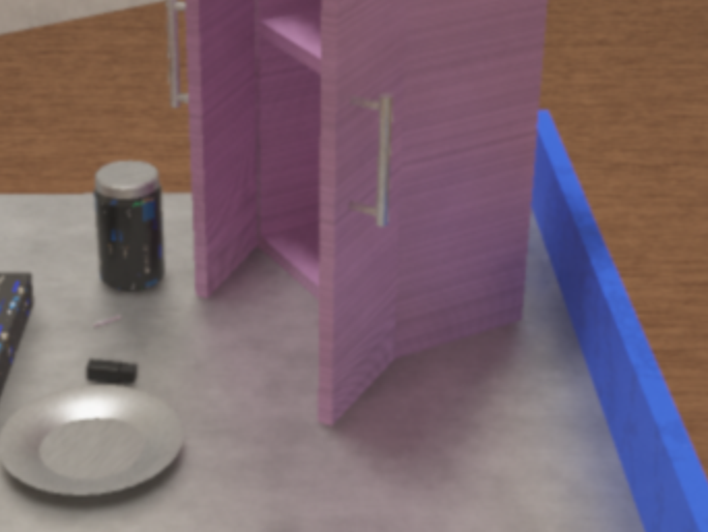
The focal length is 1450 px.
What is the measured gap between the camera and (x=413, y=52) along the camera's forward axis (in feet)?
4.166

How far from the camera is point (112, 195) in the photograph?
4.797 ft

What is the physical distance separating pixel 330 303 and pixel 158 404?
19.3cm

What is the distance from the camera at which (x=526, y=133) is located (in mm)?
1381

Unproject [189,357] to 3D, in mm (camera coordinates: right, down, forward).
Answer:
(-160, 89, 1410)

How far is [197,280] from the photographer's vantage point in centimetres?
149.9

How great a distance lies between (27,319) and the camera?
1.459 metres

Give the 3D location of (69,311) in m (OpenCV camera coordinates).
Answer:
(-0.293, 0.048, 1.480)

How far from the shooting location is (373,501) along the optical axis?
1.224 metres

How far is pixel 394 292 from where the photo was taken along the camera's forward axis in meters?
1.371

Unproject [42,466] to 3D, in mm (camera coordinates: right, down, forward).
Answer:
(-268, 173, 1240)

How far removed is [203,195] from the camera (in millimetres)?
1447

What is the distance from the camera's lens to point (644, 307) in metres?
2.910

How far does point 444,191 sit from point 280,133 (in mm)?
262
